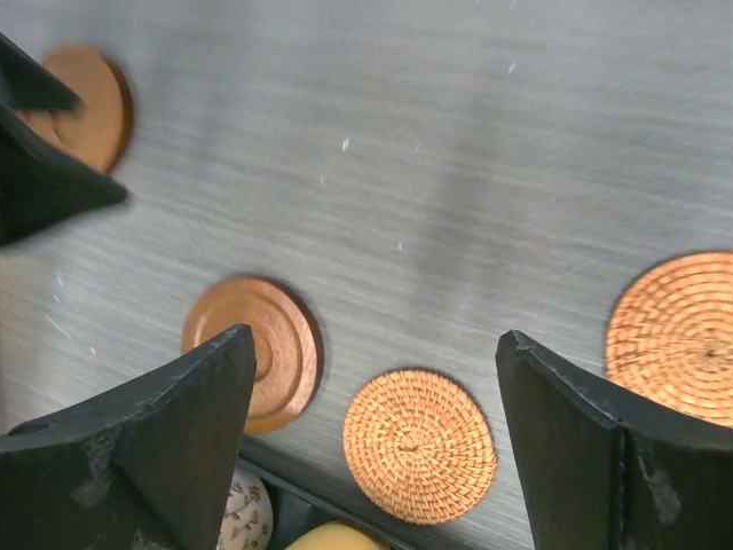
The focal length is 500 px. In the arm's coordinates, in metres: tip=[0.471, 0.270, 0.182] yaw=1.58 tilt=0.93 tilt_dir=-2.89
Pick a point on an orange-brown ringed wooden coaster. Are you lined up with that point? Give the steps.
Orange-brown ringed wooden coaster: at (88, 132)
Going straight down, the gripper lands at: (459, 314)
Gap right in the image ~ -0.286 m
Gap up in the image ~ 0.139 m
Image right, in the arm's axes = (cos(yaw), sin(yaw)) = (cos(1.58), sin(1.58)) = (-0.009, 1.000)
Image up, in the arm's axes = (-sin(yaw), cos(yaw)) = (-1.000, -0.009)
Move = gap right * image right + gap up * image up = -0.286 * (-0.009, 1.000) + 0.139 * (-1.000, -0.009) = (-0.136, -0.287) m
Target = tip + move = (0.471, 0.270) + (-0.136, -0.287) = (0.335, -0.017) m
Distance to move = sqrt((-0.136)**2 + (-0.287)**2) = 0.318 m
Lined up (within 0.02 m)? 0.318 >= 0.02, so no
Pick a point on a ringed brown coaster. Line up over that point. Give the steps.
Ringed brown coaster: at (725, 348)
Going straight down, the gripper lands at: (459, 314)
Gap right in the image ~ 0.141 m
Gap up in the image ~ -0.017 m
Image right, in the arm's axes = (cos(yaw), sin(yaw)) = (cos(1.58), sin(1.58)) = (-0.009, 1.000)
Image up, in the arm's axes = (-sin(yaw), cos(yaw)) = (-1.000, -0.009)
Move = gap right * image right + gap up * image up = 0.141 * (-0.009, 1.000) + (-0.017) * (-1.000, -0.009) = (0.016, 0.141) m
Target = tip + move = (0.471, 0.270) + (0.016, 0.141) = (0.487, 0.411) m
Distance to move = sqrt(0.016**2 + 0.141**2) = 0.142 m
Lined up before moving (within 0.02 m)? 0.142 >= 0.02, so no
